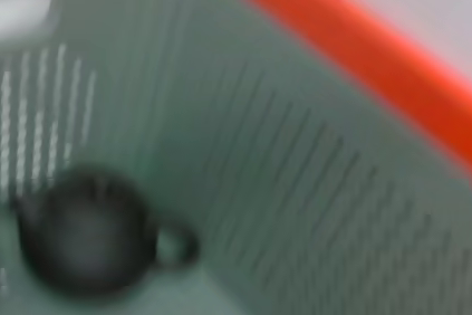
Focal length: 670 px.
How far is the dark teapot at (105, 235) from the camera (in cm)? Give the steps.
Physical size ≈ 8.3 cm
Endpoints: (79, 169), (127, 289)
Size in the image = √((127 - 79)² + (289 - 169)²) = 129 px
Depth = focal length × physical size / size in the image = 670 × 8.3 / 129 = 43.1 cm
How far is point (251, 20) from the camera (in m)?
0.348
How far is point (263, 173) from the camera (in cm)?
37.7
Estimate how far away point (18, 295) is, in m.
0.403
